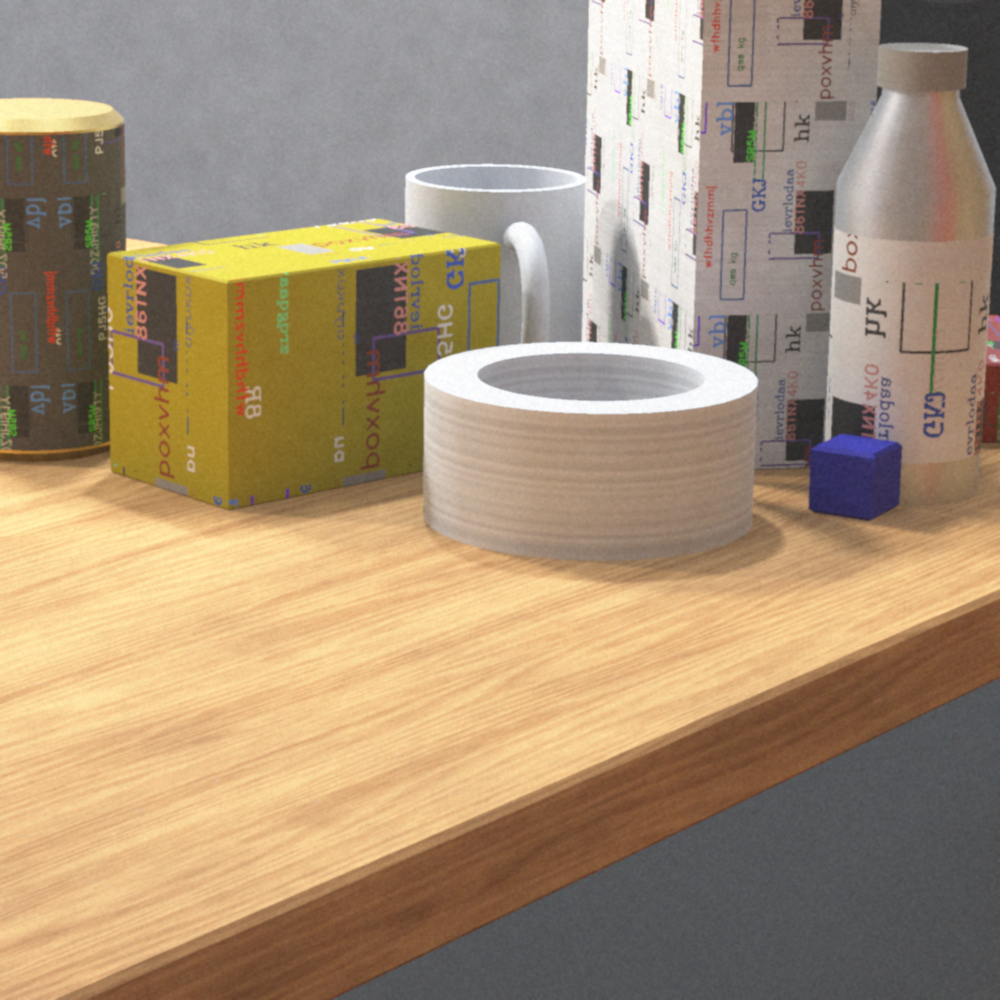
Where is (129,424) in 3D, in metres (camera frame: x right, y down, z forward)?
(-0.129, -0.026, 1.031)

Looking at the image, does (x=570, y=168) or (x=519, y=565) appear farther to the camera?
(x=570, y=168)

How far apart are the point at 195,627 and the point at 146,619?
0.017 metres

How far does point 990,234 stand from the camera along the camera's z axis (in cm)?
101.1

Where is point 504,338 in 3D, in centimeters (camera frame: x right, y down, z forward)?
(0.2, -6.1, 111.5)

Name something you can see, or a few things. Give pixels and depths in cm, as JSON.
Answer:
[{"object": "bottle", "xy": [914, 277], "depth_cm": 99.8}]

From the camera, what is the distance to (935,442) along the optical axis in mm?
1014

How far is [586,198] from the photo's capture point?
3.917ft

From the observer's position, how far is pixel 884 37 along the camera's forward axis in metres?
4.308

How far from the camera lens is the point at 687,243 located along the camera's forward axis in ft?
3.437

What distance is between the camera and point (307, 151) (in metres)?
4.859

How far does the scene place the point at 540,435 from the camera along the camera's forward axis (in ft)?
3.076

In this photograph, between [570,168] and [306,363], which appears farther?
[570,168]

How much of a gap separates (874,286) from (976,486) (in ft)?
0.275

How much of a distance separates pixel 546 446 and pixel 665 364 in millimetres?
91

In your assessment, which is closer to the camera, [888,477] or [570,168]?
[888,477]

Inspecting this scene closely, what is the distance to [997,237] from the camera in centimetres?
444.6

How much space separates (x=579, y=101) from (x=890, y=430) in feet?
12.337
